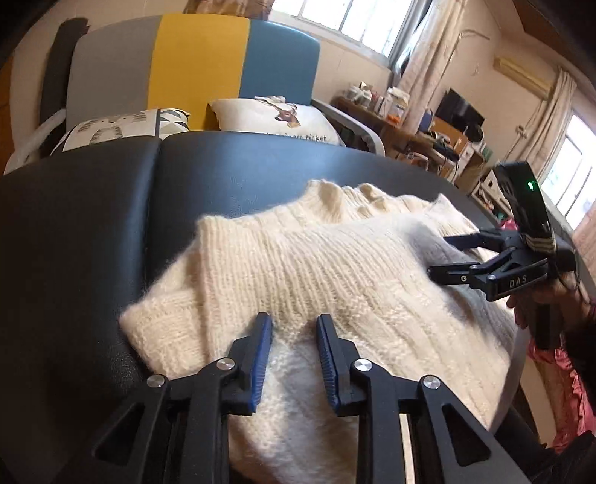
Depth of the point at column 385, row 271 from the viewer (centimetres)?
I'd estimate 15.6 cm.
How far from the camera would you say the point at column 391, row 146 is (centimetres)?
It's 125.4 cm away.
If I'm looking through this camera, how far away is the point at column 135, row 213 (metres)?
Looks like 0.177 m.
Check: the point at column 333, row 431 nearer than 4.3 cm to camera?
nope
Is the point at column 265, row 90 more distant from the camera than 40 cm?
yep
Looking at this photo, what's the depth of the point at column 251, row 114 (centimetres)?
It's 73.3 cm away.
